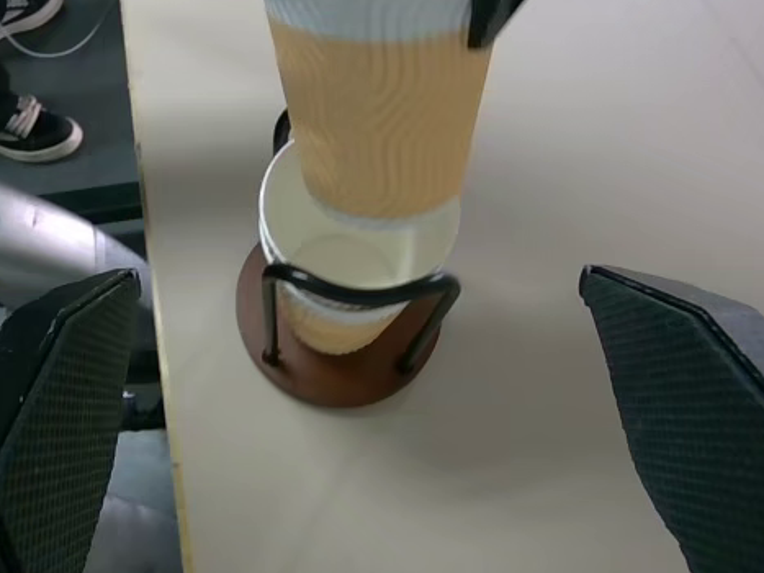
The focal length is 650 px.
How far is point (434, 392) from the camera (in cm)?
31.8
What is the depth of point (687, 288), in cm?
8.3
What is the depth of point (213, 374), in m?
0.320
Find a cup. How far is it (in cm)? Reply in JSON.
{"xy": [368, 9], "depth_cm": 15.4}
